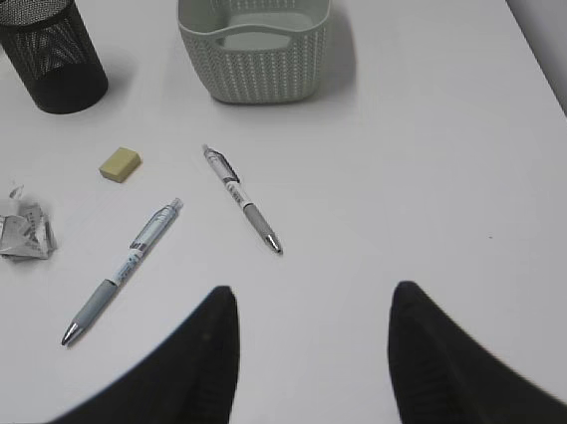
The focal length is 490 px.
Query: Estimate the real-world distance between the eraser at pixel 120,165 and the holder at pixel 54,54. Use centimetres.
Result: 12.8
Query: Estimate the real-world distance between the basket at pixel 254,50 and the paper at pixel 24,233. Use centimetres.
Result: 24.9
Query: the eraser at pixel 120,165 how wide
Use centimetres.
Result: 3.4
Query: Find the distance between the holder at pixel 54,54 and the camera. Use centimetres.
Result: 46.6
Query: What's the depth to the basket at pixel 254,50 in centimetres?
Result: 45.1
